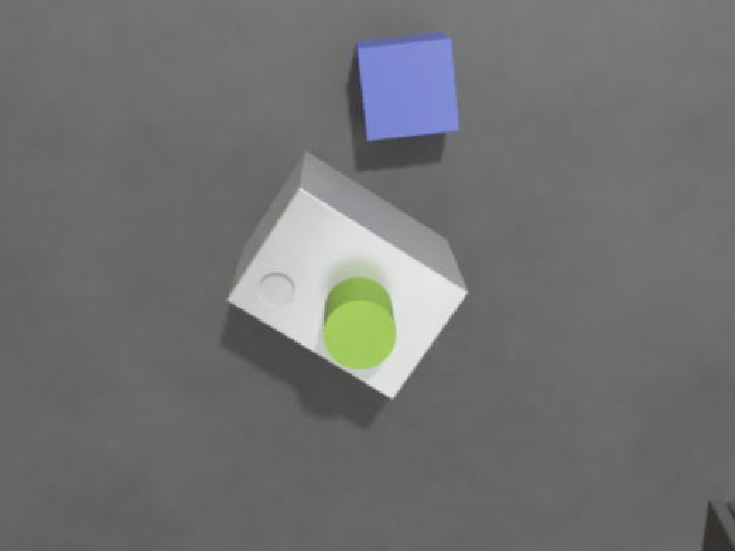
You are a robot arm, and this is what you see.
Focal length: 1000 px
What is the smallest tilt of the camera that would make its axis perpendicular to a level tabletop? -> about 17 deg
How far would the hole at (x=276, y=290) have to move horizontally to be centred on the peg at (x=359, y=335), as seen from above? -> about 2.6 centimetres
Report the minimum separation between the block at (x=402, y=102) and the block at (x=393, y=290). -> about 1.9 centimetres
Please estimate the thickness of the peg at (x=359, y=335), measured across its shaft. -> about 2.1 centimetres
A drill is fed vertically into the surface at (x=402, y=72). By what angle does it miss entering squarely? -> about 0 deg
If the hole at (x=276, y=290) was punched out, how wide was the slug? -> about 1.1 centimetres
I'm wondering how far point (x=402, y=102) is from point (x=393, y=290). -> about 6.2 centimetres
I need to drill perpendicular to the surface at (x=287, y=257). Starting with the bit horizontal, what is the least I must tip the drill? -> about 90 deg
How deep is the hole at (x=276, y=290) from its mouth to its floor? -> about 0.4 centimetres
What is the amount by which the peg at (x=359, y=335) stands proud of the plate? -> about 2.2 centimetres
